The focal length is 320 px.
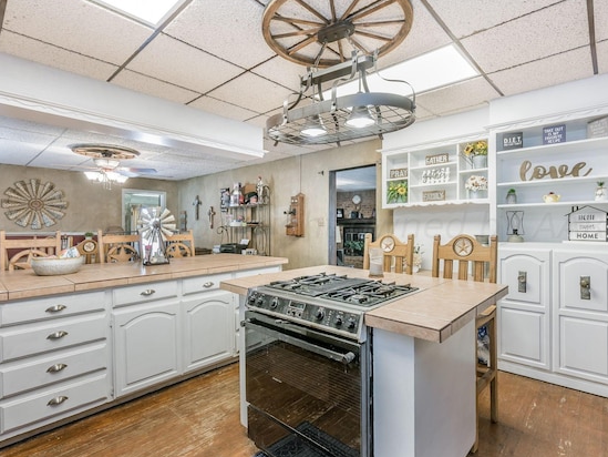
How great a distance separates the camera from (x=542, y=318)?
2647 mm

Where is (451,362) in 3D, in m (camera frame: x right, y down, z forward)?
(0.72, 0.65, 1.55)

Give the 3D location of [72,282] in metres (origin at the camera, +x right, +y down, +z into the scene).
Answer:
(-1.49, 0.35, 2.18)

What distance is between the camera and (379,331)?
4.53 feet

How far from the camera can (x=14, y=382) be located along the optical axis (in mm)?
1983

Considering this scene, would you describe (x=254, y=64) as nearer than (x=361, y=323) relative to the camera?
No

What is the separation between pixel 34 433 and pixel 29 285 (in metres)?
0.90

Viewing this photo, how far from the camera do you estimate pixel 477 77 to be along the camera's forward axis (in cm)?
247

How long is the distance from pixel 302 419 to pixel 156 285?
156 cm

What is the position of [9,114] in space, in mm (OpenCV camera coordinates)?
(-2167, -839, 2503)

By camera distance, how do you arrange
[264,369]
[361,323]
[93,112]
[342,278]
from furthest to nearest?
[93,112] → [342,278] → [264,369] → [361,323]

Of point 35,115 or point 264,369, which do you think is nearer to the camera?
point 264,369

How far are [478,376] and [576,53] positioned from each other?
2.24m

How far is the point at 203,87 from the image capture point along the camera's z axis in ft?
9.05

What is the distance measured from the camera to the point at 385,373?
1.36 meters

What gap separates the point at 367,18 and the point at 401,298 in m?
1.49

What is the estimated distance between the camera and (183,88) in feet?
9.15

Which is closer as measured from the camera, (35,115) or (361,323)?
(361,323)

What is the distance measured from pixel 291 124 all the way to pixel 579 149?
8.85 feet

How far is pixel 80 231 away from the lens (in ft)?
21.9

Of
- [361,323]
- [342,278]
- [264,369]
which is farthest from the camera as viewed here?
[342,278]

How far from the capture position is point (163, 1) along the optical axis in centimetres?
171

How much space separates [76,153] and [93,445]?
390 centimetres
